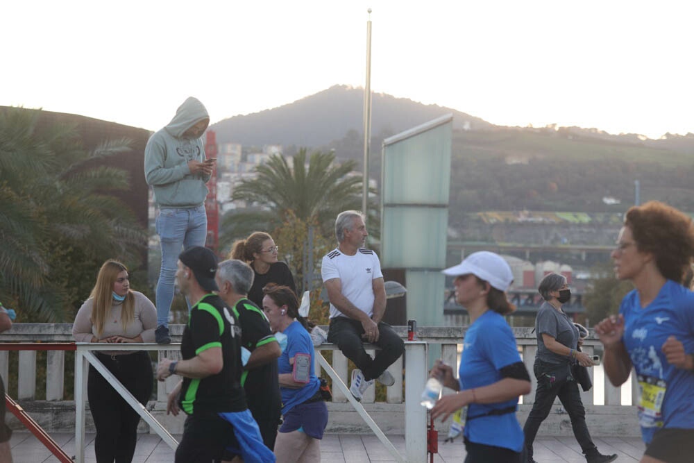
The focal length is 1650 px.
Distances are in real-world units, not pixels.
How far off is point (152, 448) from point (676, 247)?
36.2 ft

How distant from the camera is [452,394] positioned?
7548mm

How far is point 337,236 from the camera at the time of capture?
1364 cm

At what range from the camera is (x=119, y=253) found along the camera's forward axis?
48151mm

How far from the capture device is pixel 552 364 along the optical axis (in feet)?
50.7

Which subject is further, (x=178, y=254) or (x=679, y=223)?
(x=178, y=254)

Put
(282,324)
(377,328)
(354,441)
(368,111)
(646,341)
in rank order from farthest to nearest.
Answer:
(368,111), (354,441), (377,328), (282,324), (646,341)

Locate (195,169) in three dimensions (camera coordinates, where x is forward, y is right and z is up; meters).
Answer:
(14.32, -1.32, 0.54)

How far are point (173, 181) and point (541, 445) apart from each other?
6490 mm

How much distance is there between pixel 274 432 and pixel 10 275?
95.2 feet

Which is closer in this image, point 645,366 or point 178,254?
point 645,366

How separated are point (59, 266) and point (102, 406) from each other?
1367 inches

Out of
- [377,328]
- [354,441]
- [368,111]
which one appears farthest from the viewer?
[368,111]

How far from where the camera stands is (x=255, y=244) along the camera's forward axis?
13374 mm

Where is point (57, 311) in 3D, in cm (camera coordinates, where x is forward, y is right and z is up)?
(3913, -685, -189)

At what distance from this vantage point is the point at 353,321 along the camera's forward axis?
14.0 m

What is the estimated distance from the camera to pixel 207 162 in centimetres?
1440

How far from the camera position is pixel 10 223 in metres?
37.1

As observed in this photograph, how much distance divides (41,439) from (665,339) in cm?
709

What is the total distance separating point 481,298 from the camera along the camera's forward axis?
775 centimetres

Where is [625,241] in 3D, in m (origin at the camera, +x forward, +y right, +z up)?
(7.83, 1.32, -0.05)

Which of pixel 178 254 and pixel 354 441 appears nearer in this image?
pixel 178 254

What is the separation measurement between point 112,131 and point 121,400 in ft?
207
